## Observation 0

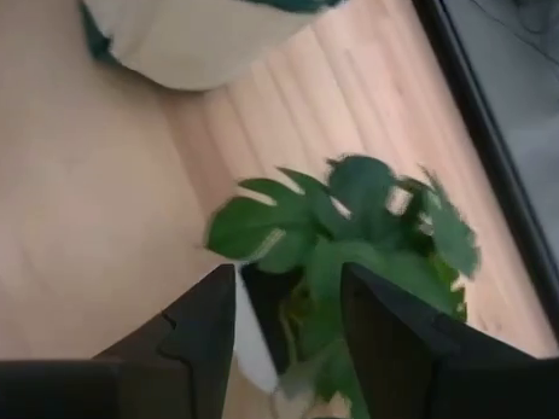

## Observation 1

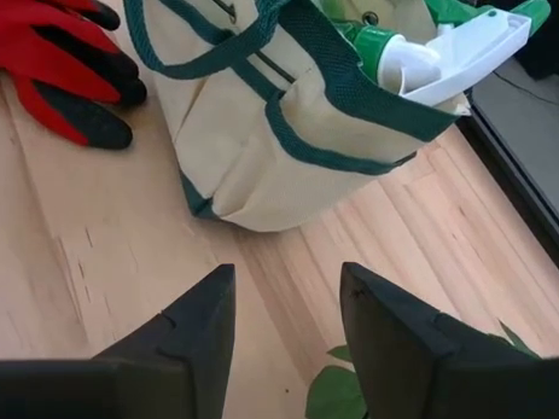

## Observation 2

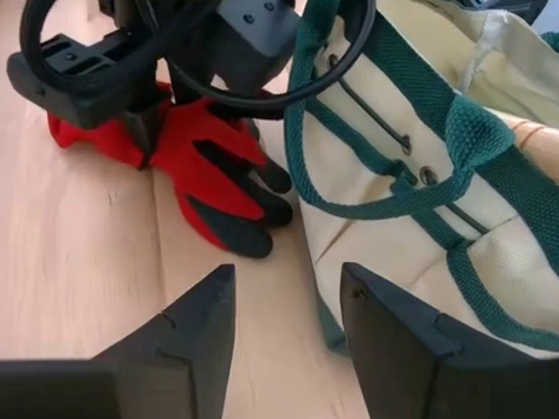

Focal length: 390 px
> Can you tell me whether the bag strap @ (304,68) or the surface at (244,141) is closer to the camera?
Depth-wise, of the bag strap @ (304,68) and the surface at (244,141), the nearer is the bag strap @ (304,68).
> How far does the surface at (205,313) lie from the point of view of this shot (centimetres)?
The z-distance from the camera to the surface at (205,313) is 7 centimeters.
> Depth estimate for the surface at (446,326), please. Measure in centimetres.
The depth of the surface at (446,326) is 7 centimeters.
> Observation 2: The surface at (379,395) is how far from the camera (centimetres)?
The z-distance from the camera to the surface at (379,395) is 8 centimeters.
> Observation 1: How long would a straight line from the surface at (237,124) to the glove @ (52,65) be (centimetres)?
distance from the surface at (237,124) to the glove @ (52,65) is roughly 13 centimeters
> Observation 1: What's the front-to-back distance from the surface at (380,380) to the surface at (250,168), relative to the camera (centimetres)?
Subtracting the depth of the surface at (380,380) from that of the surface at (250,168) gives 14 centimeters.
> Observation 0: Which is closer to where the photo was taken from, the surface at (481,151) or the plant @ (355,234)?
Of the surface at (481,151) and the plant @ (355,234), the lower depth value goes to the plant @ (355,234).
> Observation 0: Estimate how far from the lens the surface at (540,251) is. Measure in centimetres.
The surface at (540,251) appears at a camera distance of 38 centimeters.
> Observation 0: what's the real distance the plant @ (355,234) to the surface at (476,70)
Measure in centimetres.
The real-world distance between the plant @ (355,234) and the surface at (476,70) is approximately 31 centimeters.
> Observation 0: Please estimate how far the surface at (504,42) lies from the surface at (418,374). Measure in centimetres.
Between the surface at (504,42) and the surface at (418,374), the distance is 245 centimeters.
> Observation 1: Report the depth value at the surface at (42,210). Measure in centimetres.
Relative to the camera, the surface at (42,210) sits at a depth of 24 centimeters.
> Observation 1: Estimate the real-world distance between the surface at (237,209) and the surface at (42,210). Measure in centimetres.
The estimated distance from the surface at (42,210) to the surface at (237,209) is 13 centimeters.
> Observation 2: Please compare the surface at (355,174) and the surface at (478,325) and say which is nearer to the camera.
The nearer to the camera, of the surface at (355,174) and the surface at (478,325), is the surface at (478,325).
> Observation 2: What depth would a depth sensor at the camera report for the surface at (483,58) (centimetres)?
The surface at (483,58) lies at roughly 23 centimeters from the camera.
